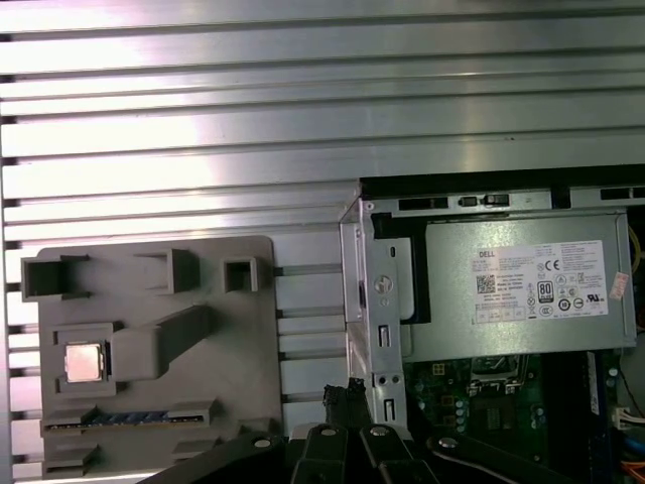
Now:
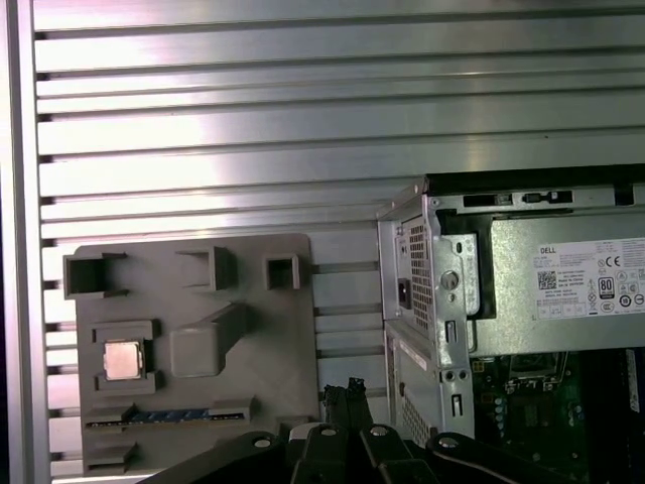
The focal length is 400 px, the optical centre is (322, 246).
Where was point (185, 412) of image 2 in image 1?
[146, 415]
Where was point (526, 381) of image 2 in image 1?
[488, 384]
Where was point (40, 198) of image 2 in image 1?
[4, 200]
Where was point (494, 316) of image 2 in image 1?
[429, 320]
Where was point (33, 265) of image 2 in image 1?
out of view
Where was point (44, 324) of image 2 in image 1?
[7, 326]
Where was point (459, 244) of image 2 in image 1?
[392, 248]
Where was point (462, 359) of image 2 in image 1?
[394, 364]
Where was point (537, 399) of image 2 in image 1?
[499, 402]
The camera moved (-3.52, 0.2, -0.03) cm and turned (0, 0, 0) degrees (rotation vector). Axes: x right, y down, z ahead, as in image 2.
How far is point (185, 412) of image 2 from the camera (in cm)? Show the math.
Match in image 1: (146, 415)
Lens distortion: small
Without the rotation = (146, 415) rotated by (0, 0, 0) degrees = (146, 415)
Shift in x = 146 - 185 = -39 px
Pixels from centre = 146 - 322 = -176 px
Depth = (focal length · move right - pixels from centre · move ahead) / shift = (400 · (-3.52) - (-176) · (-0.03)) / (-39) = (-1408 - 5.28) / (-39) = -1413.28 / (-39) = 36.2 cm
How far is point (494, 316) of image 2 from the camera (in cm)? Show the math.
Match in image 1: (429, 320)
Lens distortion: small
Without the rotation = (429, 320) rotated by (0, 0, 0) degrees = (429, 320)
Shift in x = 429 - 494 = -65 px
Pixels from centre = 429 - 322 = 107 px
Depth = (focal length · move right - pixels from centre · move ahead) / shift = (400 · (-3.52) - 107 · (-0.03)) / (-65) = (-1408 - (-3.21)) / (-65) = -1404.79 / (-65) = 21.6 cm
